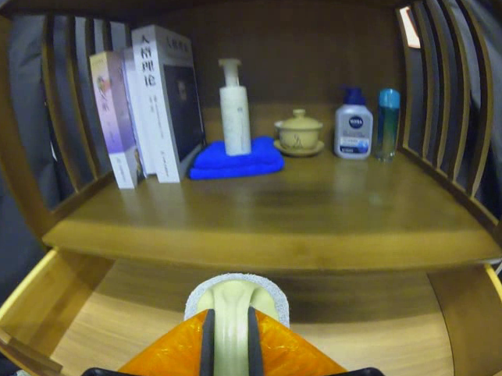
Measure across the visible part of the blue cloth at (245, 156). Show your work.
True size ≈ 12.5 cm
Edges: (194, 163), (280, 153)
Size in pixels = √((280 - 194)² + (163 - 153)²) = 87 px
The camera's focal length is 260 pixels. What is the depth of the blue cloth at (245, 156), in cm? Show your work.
Distance = focal length × true size / size in pixels = 260 × 12.5 / 87 = 37.4 cm
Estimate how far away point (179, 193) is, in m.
0.33
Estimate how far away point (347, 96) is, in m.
0.34
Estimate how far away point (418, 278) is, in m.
0.29
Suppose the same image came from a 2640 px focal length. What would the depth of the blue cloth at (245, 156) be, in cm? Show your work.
Distance = focal length × true size / size in pixels = 2640 × 12.5 / 87 = 379.3 cm
